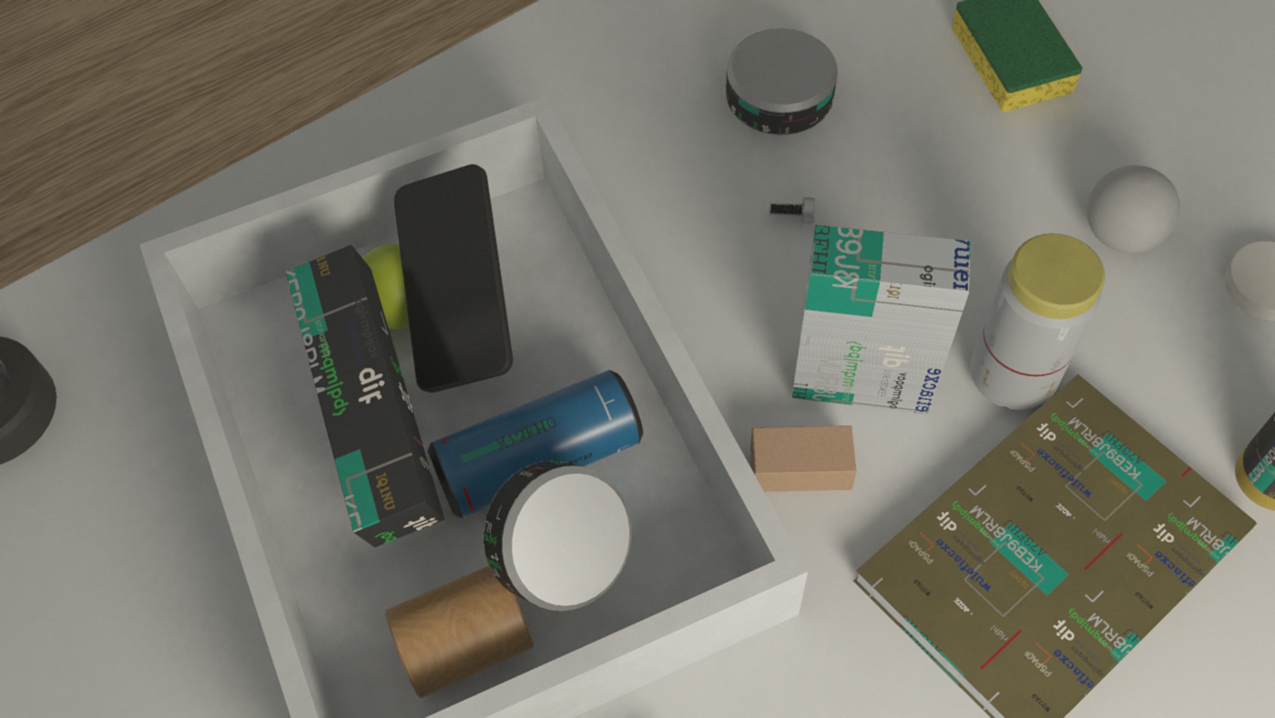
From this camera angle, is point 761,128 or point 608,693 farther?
point 761,128

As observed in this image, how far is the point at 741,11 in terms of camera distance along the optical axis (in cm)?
109.7

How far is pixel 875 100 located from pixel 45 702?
2.386 feet

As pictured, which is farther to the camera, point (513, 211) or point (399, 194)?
point (513, 211)

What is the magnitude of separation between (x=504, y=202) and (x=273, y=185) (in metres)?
0.181

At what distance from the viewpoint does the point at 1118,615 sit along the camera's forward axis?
812 millimetres

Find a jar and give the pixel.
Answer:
[1036, 321]

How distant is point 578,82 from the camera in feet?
3.491

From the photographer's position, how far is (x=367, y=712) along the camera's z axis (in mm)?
813

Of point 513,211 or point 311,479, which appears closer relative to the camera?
point 311,479

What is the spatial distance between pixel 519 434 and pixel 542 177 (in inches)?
9.79

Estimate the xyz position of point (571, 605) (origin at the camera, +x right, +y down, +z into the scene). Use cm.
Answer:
(-3.8, 14.4, 77.5)

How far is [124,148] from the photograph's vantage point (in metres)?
1.902

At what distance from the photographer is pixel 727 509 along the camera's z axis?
850 millimetres

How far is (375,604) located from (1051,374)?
0.459 meters

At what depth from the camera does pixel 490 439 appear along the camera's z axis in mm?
844

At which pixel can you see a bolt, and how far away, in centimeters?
(796, 209), 97.9 centimeters

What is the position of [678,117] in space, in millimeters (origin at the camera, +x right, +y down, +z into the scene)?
(32, -190, 1043)

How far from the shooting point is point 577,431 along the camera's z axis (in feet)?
2.789
